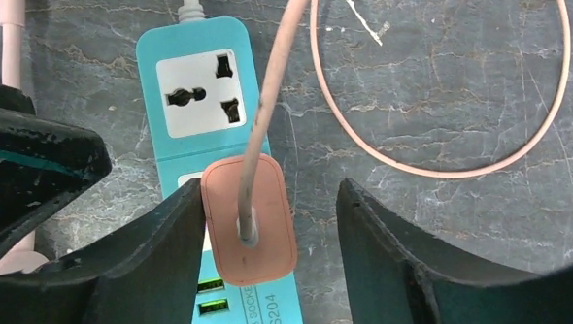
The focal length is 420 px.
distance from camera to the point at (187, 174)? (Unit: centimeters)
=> It's roughly 17.7 centimeters from the lens.
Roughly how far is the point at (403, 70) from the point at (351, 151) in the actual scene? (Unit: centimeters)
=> Looks like 5.0 centimeters.
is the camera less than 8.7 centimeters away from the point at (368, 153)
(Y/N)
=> N
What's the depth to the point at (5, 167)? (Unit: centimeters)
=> 8.8 centimeters from the camera.
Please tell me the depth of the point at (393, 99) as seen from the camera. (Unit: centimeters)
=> It's about 21.4 centimeters away.
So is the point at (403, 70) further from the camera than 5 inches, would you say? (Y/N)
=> Y
